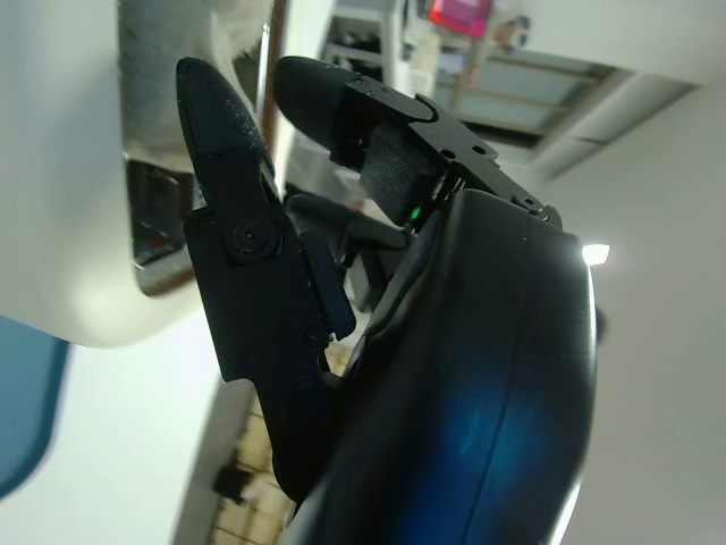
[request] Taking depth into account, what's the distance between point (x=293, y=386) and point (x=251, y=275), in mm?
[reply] 24 mm
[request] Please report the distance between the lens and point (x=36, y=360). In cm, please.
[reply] 24 cm
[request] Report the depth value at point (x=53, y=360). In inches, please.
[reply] 10 in
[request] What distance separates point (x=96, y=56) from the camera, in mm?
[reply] 78 mm
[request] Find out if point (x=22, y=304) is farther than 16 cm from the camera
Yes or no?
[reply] no
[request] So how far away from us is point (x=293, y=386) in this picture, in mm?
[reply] 69 mm
